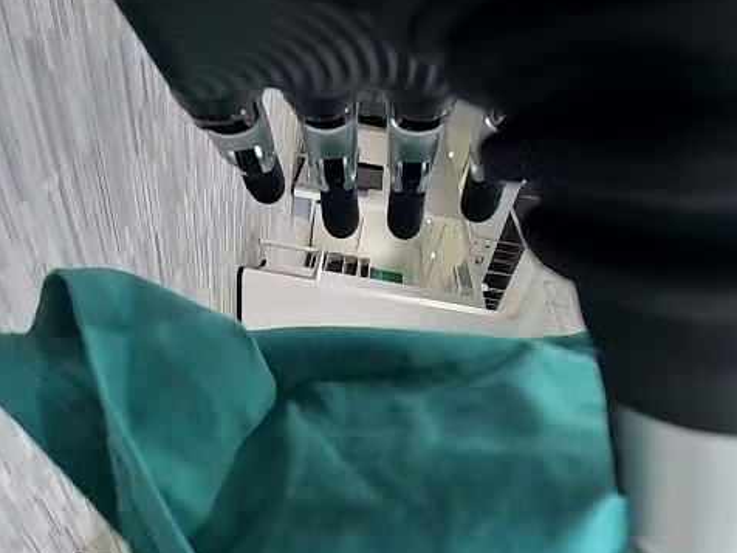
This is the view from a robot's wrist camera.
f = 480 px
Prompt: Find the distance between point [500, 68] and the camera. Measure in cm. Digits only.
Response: 6.7

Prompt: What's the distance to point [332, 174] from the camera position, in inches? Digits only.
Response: 7.2

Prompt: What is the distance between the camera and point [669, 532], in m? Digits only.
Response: 0.086

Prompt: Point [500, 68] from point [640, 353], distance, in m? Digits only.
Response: 0.046

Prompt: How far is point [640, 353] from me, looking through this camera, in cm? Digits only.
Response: 7.1

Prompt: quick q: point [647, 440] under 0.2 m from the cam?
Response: Yep

